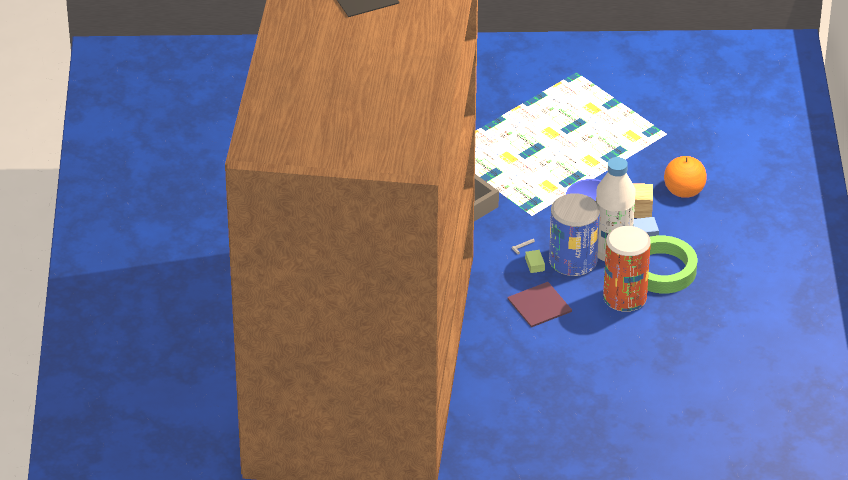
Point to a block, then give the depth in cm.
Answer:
[535,261], 478.6 cm

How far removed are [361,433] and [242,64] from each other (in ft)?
3.232

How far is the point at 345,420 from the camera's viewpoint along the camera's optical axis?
14.313 ft

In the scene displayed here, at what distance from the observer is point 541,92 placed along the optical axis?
5108 mm

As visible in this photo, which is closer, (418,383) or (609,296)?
(418,383)

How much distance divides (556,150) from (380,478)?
792mm

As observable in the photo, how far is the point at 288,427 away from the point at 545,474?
0.380m

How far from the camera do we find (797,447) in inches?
177.77

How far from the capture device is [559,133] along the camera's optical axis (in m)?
5.031

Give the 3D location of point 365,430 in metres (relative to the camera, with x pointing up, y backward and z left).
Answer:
(-0.266, -4.371, 0.082)

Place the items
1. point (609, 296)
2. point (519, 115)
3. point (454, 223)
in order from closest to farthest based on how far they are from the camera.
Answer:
1. point (454, 223)
2. point (609, 296)
3. point (519, 115)

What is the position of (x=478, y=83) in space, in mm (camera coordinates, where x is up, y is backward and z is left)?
(256, -5125, -89)

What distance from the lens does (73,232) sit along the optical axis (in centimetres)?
485.3

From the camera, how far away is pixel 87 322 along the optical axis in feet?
15.432

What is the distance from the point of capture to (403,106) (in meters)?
4.169

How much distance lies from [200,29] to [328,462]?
43.20 inches

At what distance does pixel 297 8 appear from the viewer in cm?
432.5

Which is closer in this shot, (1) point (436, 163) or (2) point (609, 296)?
(1) point (436, 163)
